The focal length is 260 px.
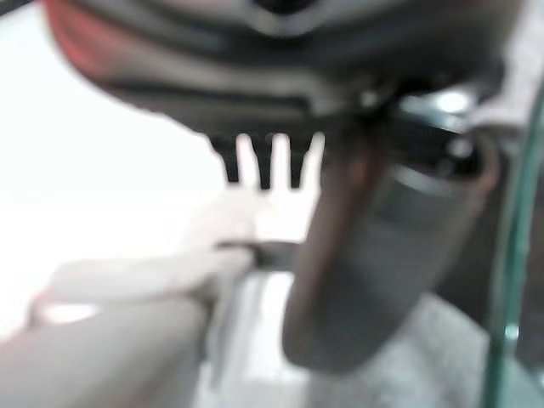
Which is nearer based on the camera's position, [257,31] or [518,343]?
[257,31]

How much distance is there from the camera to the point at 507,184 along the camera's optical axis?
136 millimetres

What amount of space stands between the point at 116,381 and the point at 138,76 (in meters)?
0.103

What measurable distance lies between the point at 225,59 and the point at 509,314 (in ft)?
0.527

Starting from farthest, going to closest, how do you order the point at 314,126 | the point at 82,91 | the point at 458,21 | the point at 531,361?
the point at 82,91 > the point at 531,361 > the point at 314,126 > the point at 458,21

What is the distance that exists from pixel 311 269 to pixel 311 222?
0.042ft

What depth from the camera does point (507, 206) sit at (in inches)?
5.20

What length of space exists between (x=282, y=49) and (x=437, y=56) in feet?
0.085

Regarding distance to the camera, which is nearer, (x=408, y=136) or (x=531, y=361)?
(x=408, y=136)

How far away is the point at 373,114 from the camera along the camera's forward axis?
5.5cm

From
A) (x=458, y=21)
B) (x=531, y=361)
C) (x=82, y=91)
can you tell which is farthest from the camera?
(x=82, y=91)

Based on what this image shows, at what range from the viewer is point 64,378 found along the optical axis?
0.088 meters

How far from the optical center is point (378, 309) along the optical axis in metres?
0.063

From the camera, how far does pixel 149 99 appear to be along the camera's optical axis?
5.3 centimetres

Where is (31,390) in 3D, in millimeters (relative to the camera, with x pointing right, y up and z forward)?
(-81, -56, 80)

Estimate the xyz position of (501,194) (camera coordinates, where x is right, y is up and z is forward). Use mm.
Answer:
(118, 11, 140)

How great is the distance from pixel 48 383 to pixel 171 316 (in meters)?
0.053

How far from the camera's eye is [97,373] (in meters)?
0.093

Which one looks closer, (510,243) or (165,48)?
(165,48)

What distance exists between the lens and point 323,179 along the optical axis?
66 mm

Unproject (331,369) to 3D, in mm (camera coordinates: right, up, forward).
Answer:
(16, -50, 84)

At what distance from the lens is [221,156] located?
0.128 metres

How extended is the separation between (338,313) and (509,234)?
11.6 centimetres
